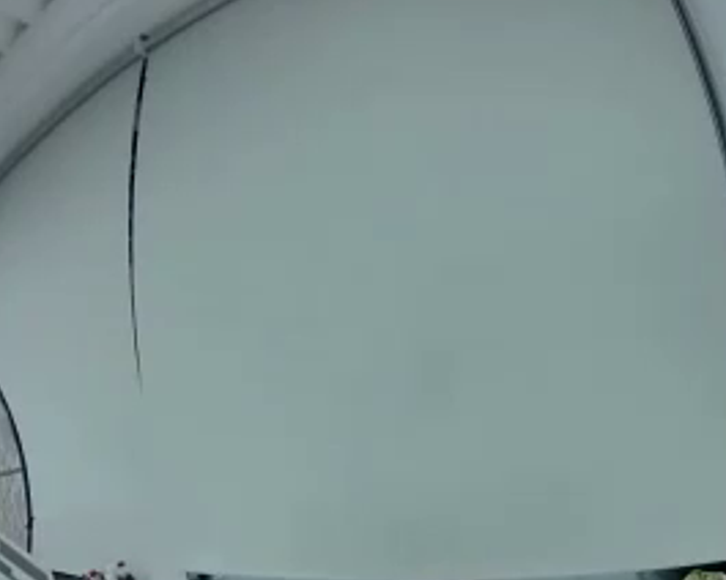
Q1. What's the z-distance of the surface at (576, 436) from the camera, in inches?
A1. 30.3 inches

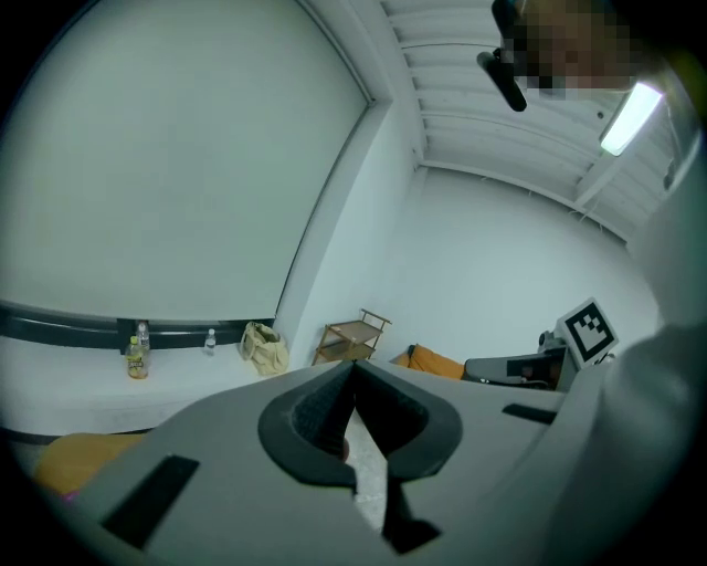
Q2. What's the z-distance of the surface at (454, 299) from the camera, in inches?
A2. 65.1 inches

